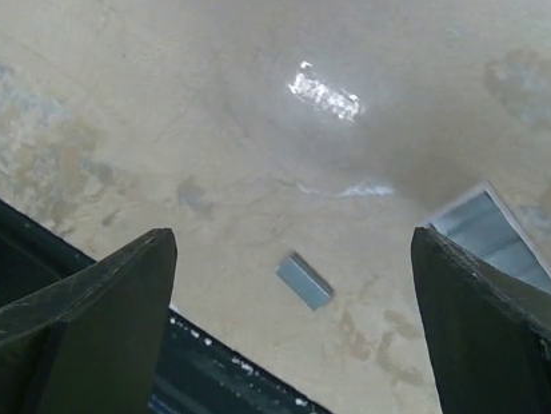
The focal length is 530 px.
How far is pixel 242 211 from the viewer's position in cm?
25.9

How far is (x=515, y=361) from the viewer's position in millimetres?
79

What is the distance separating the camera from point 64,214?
310mm

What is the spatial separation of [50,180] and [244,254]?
12.8 cm

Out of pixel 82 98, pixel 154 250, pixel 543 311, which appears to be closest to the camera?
pixel 543 311

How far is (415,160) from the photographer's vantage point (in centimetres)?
21.6

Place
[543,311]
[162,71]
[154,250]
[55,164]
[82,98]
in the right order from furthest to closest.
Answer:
1. [55,164]
2. [82,98]
3. [162,71]
4. [154,250]
5. [543,311]

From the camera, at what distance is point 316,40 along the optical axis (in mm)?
217

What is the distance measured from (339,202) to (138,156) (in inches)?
4.33

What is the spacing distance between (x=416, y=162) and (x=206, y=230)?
11.4 centimetres

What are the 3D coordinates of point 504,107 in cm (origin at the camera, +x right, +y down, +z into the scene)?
(8.8, -3.8, 19.5)

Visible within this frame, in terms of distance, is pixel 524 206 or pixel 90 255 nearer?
pixel 524 206

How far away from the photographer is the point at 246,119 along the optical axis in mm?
242

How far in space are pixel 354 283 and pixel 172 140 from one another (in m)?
0.11

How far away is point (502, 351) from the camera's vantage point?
8.4 cm

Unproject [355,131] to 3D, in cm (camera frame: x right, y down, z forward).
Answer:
(3.4, -3.2, 22.2)

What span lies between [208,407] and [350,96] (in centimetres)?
19.4

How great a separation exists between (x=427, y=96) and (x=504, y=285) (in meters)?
0.12

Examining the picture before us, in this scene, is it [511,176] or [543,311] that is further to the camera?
[511,176]

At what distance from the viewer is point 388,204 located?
22.7cm

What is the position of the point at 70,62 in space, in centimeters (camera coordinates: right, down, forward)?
(-10.8, -7.6, 27.4)

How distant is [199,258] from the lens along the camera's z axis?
0.916 ft

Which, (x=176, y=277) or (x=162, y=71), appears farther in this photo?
(x=176, y=277)
